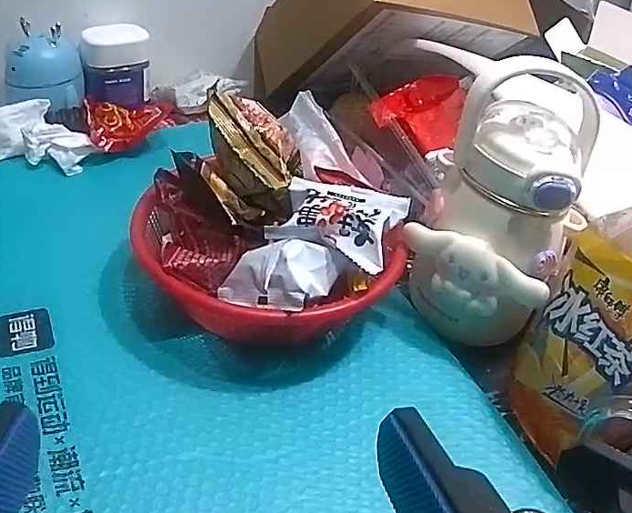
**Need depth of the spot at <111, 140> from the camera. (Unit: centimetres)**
48.8

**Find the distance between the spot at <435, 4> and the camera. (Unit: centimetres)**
47.6

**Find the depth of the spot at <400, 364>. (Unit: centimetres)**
35.6

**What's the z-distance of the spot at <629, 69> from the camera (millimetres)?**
473

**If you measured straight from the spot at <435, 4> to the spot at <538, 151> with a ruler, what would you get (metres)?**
0.234

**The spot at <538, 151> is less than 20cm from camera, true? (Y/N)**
N

